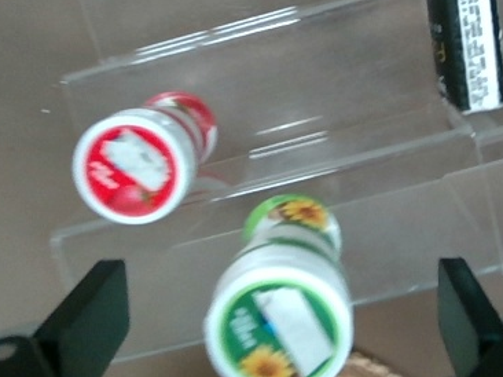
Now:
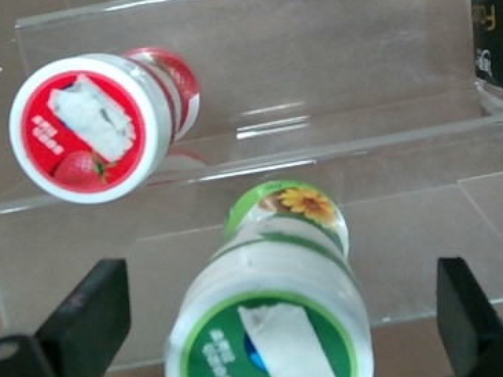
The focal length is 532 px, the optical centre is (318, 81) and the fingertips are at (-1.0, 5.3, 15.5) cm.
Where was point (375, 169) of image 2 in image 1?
[358, 179]
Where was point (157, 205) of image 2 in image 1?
[190, 219]
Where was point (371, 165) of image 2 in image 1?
[354, 177]
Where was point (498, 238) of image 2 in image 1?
[460, 226]
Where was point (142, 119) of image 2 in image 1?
[174, 157]
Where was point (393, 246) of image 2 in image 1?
[377, 239]
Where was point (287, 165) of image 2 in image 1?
[289, 182]
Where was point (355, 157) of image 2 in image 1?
[340, 172]
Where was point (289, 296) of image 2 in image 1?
[288, 282]
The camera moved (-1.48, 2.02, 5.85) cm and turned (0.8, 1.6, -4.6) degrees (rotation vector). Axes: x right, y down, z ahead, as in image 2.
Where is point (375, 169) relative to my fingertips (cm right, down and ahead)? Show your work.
Same point in image 1: (358, 179)
Lens distortion: small
Without the rotation = (358, 179) rotated by (-0.8, -1.6, 4.6) degrees = (335, 189)
Parallax in x = 335 - 375 = -40 px
Pixels from centre = 335 - 318 = 17 px
Depth = (focal length * move right - pixels from centre * move ahead) / parallax = (532 * (-1.48) - 17 * 5.85) / (-40) = (-787.36 - 99.45) / (-40) = -886.81 / (-40) = 22.2 cm
Right of the camera = (x - centre x) * depth / focal length = (375 - 318) * 22.2 / 532 = 2.4 cm
Down from the camera = (y - centre y) * depth / focal length = (169 - 81) * 22.2 / 532 = 3.7 cm
Offset = (right, down, depth) - fingertips = (2.4, 3.7, 22.2) - (-1.0, 5.3, 15.5) = (3.4, -1.6, 6.7) cm
Between the fingers? no
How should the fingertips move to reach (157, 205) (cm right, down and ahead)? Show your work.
Same point in image 1: (190, 219)
Lens distortion: small, but the point shifts too little to triangulate reliably
Depth by eye ~ 21.8 cm
Right of the camera = (x - centre x) * depth / focal length = (157 - 318) * 21.8 / 532 = -6.6 cm
Down from the camera = (y - centre y) * depth / focal length = (205 - 81) * 21.8 / 532 = 5.1 cm
Offset = (right, down, depth) - fingertips = (-6.6, 5.1, 21.8) - (-1.0, 5.3, 15.5) = (-5.6, -0.2, 6.3) cm
Between the fingers? no
